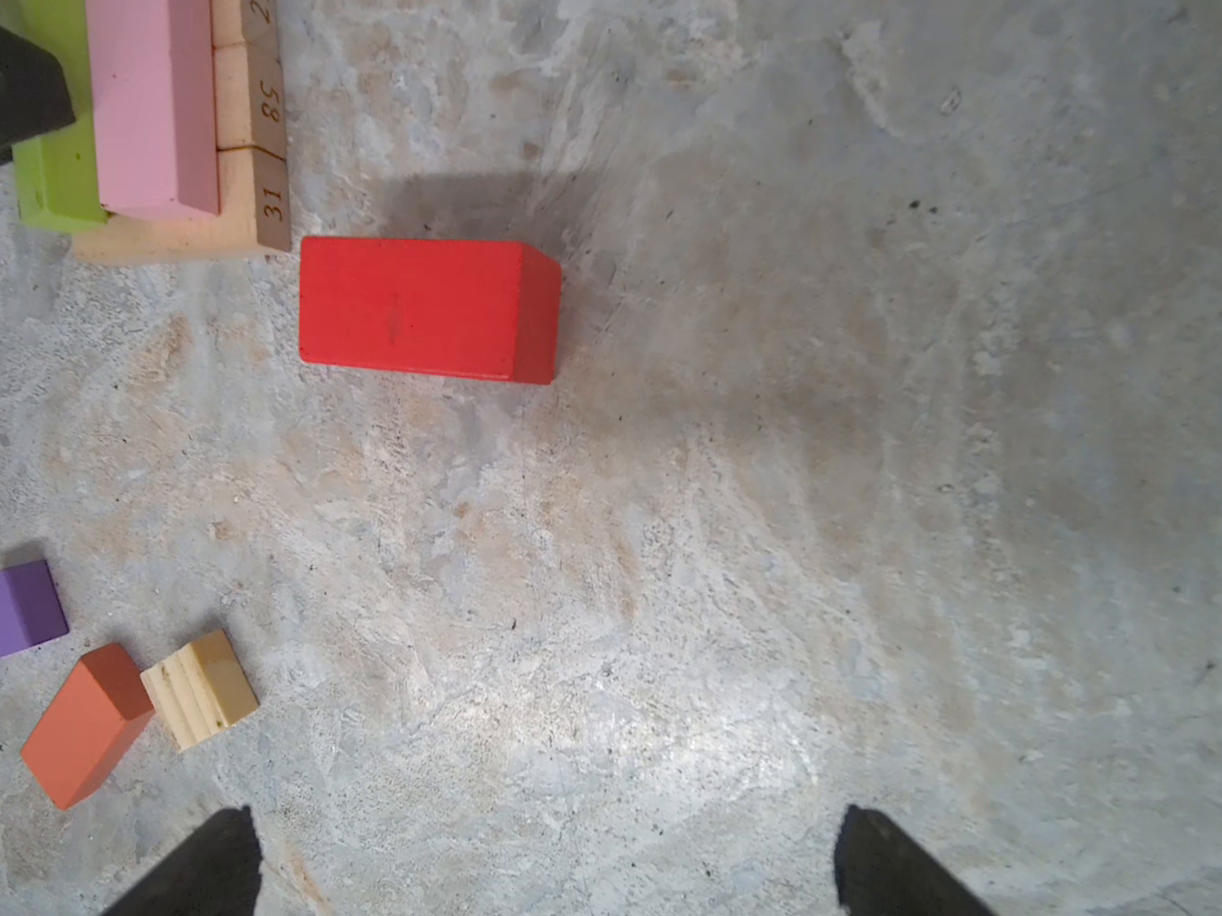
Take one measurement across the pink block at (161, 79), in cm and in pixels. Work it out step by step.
Actual span ~ 3.3 cm
Edges: (91, 85), (212, 76)
Span in pixels = sqrt((212 - 91)**2 + (85 - 76)**2) = 121 px
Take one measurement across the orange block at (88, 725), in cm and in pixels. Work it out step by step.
Actual span ~ 3.3 cm
Edges: (53, 700), (125, 752)
Span in pixels = sqrt((125 - 53)**2 + (752 - 700)**2) = 89 px
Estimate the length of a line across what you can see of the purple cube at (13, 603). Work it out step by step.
Actual span ~ 2.9 cm
Edges: (2, 571), (28, 648)
Span in pixels = sqrt((28 - 2)**2 + (648 - 571)**2) = 81 px
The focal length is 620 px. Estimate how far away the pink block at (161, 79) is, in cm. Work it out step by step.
Distance = focal length * actual span / span in pixels = 620 * 3.3 / 121 = 16.9 cm
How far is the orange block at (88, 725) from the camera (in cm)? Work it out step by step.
Distance = focal length * actual span / span in pixels = 620 * 3.3 / 89 = 23.0 cm
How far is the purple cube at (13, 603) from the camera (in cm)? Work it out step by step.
Distance = focal length * actual span / span in pixels = 620 * 2.9 / 81 = 22.2 cm
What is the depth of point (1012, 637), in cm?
14.4
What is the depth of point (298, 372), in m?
0.199
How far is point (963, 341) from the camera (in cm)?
13.9
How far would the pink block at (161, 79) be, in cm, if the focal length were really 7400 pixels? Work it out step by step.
Distance = focal length * actual span / span in pixels = 7400 * 3.3 / 121 = 201.8 cm
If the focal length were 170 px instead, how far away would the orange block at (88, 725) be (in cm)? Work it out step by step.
Distance = focal length * actual span / span in pixels = 170 * 3.3 / 89 = 6.3 cm
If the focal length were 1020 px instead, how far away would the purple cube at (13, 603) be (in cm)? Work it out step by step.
Distance = focal length * actual span / span in pixels = 1020 * 2.9 / 81 = 36.5 cm
